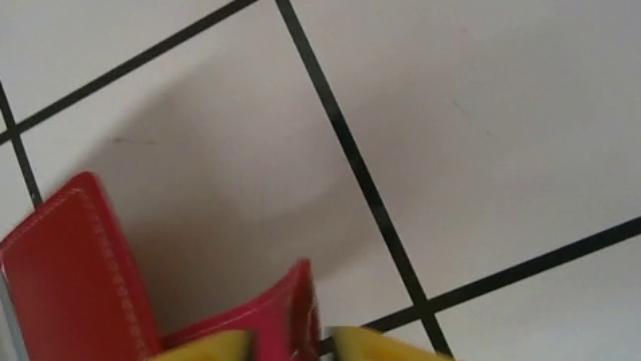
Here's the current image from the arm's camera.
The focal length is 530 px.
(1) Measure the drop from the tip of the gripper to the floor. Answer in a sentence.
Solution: I'd estimate 5.4cm.
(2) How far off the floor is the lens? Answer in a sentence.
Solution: The camera is at 14.6cm.
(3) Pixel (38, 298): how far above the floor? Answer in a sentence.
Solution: It's 1.9cm up.
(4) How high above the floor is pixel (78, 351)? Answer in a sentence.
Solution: It's 2.2cm up.
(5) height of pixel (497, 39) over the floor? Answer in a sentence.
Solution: It's 0.0cm up.
